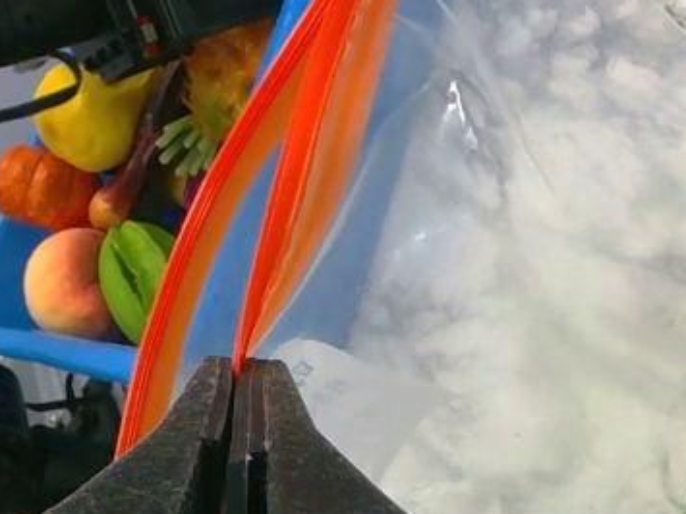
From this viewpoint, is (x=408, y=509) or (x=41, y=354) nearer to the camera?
(x=408, y=509)

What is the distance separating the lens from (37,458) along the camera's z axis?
52.0 centimetres

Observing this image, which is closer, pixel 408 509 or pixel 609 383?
pixel 609 383

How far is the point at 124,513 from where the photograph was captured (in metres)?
0.08

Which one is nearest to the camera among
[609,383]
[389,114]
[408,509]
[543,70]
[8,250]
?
[609,383]

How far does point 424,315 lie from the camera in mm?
452

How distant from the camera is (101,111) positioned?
52.1 centimetres

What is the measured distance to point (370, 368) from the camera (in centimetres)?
46.1

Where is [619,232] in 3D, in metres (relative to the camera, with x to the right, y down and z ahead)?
(0.124, -0.011, 0.391)

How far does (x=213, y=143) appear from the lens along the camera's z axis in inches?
20.30

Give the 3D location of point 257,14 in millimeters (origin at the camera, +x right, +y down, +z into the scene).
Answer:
(-46, -130, 447)

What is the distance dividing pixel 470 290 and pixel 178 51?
19.6cm

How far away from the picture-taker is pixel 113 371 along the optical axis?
41.3 cm

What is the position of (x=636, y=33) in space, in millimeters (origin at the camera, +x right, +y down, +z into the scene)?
(146, -112, 431)

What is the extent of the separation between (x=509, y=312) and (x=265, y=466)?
33.5cm

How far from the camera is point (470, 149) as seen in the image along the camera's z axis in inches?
18.81

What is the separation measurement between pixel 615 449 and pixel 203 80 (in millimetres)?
294

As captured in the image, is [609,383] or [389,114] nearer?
[609,383]

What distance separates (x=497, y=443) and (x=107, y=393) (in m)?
0.35

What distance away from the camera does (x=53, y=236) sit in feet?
1.81

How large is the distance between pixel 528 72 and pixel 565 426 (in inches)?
7.99

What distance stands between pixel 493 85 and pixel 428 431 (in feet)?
0.66

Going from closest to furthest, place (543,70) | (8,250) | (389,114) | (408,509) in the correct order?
1. (408,509)
2. (543,70)
3. (389,114)
4. (8,250)
